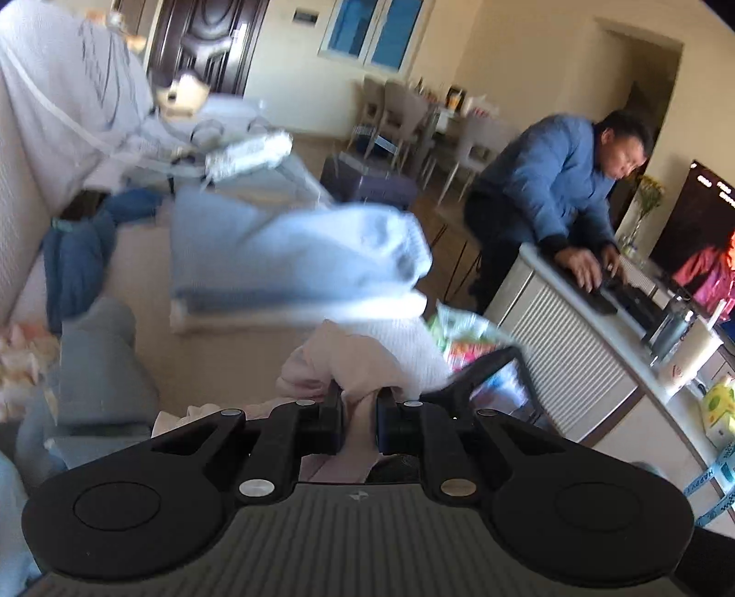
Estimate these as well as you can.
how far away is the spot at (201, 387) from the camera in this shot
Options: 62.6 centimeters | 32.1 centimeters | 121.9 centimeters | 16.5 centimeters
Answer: 32.1 centimeters
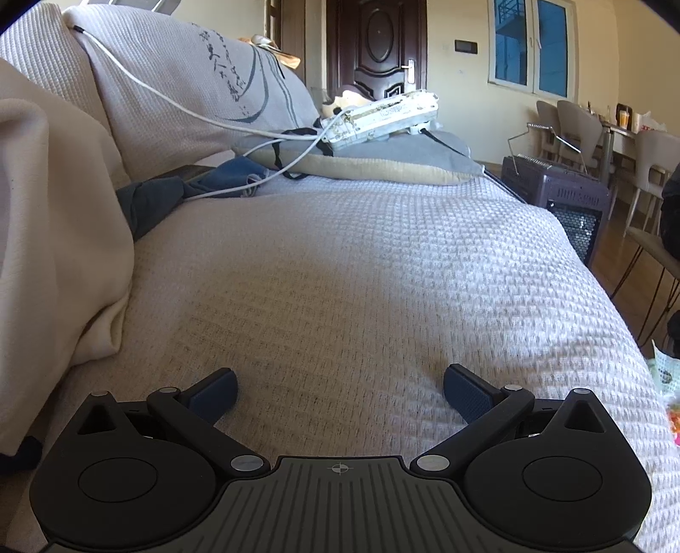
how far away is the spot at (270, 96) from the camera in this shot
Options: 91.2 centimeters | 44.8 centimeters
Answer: 91.2 centimeters
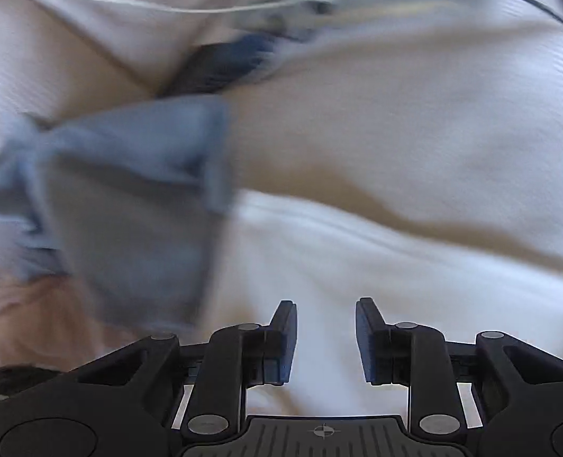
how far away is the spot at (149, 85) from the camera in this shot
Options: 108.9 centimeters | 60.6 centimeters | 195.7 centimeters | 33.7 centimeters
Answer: 60.6 centimeters
